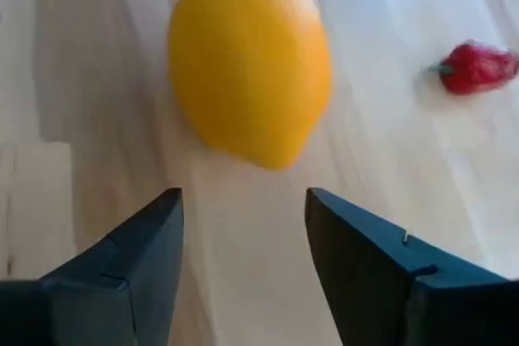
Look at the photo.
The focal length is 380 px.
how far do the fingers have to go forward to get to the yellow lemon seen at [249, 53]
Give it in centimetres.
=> 1.4 cm
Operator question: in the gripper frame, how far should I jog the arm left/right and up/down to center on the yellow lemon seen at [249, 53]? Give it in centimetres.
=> left 0.2 cm; up 4.1 cm
